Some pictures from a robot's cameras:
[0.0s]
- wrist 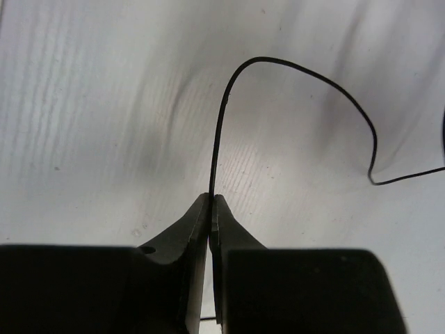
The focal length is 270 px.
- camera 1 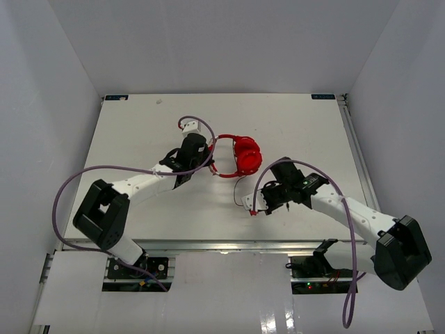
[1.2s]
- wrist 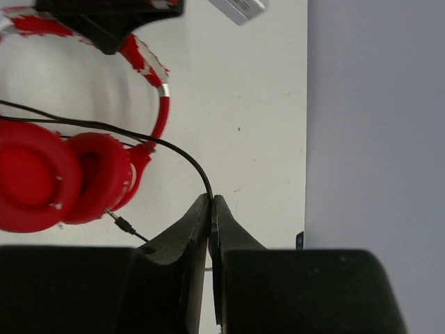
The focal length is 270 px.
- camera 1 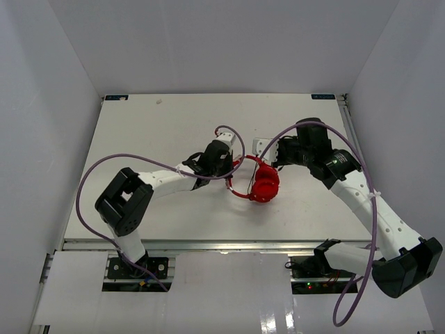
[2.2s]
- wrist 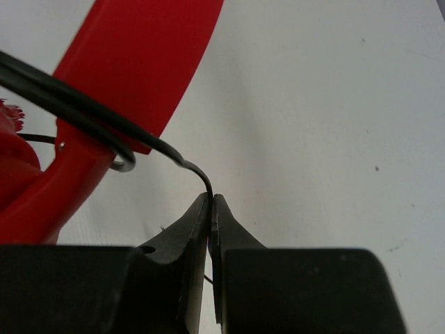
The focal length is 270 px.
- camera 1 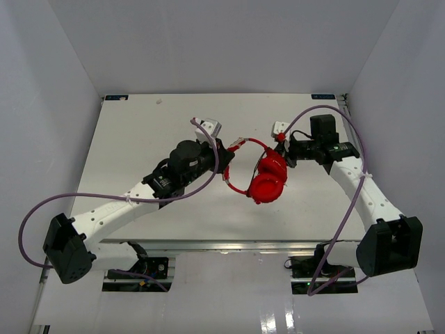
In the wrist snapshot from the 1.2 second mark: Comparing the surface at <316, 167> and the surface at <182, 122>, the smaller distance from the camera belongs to the surface at <182, 122>.
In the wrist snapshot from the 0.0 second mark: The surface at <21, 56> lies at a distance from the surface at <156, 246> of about 13.9 centimetres.
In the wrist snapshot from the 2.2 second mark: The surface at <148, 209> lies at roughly 32.8 centimetres from the camera.
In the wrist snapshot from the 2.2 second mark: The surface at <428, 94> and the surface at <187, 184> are 40.3 centimetres apart.
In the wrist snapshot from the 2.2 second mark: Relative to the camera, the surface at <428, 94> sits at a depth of 42.6 centimetres.
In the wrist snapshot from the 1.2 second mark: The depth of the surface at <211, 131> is 44.9 centimetres.
